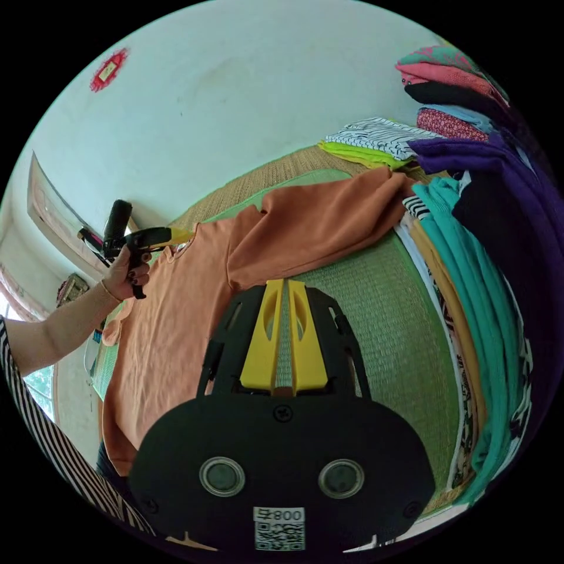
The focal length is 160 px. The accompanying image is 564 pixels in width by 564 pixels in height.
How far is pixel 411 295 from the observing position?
0.533 feet

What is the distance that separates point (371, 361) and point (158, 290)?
57.9 cm

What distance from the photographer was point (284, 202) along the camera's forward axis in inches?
11.60

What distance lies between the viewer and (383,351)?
0.150 metres

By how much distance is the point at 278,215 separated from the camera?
0.948ft

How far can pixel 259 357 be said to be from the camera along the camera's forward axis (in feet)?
0.223

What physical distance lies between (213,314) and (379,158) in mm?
497

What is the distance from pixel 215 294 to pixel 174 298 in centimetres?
16.6

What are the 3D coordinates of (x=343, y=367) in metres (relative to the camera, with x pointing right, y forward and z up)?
(0.026, 0.064, -0.035)

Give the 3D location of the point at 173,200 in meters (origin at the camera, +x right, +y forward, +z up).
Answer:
(-0.603, 0.703, 0.461)

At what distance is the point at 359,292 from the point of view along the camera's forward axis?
0.638 feet

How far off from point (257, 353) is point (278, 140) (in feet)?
2.586

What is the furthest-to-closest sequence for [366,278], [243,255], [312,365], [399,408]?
[243,255] > [366,278] > [399,408] > [312,365]

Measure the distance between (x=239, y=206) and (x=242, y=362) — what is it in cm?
51.5

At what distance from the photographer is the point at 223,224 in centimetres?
43.2

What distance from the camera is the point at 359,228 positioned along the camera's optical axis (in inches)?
8.01

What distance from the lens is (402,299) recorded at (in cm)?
16.6

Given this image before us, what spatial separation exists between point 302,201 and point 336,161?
0.280 m

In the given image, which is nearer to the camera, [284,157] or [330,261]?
[330,261]

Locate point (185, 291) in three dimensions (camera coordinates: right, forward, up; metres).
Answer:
(-0.240, 0.361, -0.014)

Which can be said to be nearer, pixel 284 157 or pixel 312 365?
pixel 312 365

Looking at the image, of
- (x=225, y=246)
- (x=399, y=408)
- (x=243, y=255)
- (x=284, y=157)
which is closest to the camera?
(x=399, y=408)
